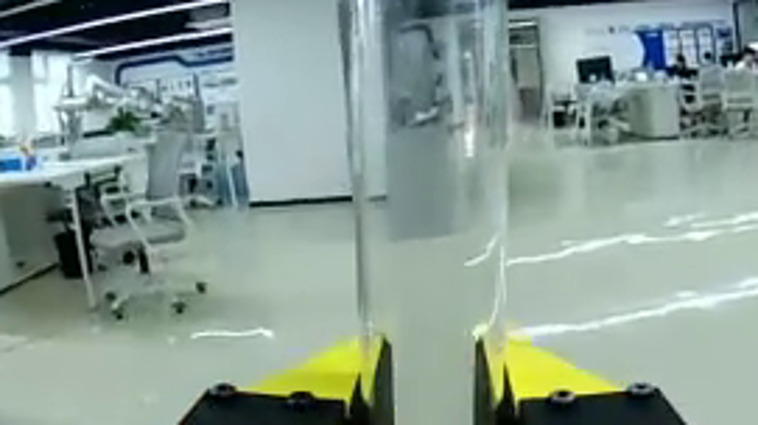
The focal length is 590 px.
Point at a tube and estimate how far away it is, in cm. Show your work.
Position in the image: (434, 60)
Edge pixels: (353, 157), (504, 157)
Apparent span = 504 − 353 = 151 px
Real span ≈ 2.1 cm
Distance from the camera = focal length × real span ÷ apparent span = 590 × 2.1 ÷ 151 = 8.2 cm
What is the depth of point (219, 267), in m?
3.277
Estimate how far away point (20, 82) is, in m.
5.104
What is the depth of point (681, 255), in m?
2.879
